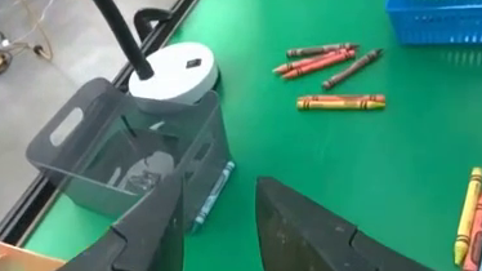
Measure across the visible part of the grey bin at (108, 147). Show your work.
Physical size ≈ 21.9 cm
Edges: (38, 135), (225, 164)
Size in pixels = √((225 - 38)² + (164 - 135)²) = 189 px
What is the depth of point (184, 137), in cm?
50.8
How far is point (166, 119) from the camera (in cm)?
51.0
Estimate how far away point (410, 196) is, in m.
0.362
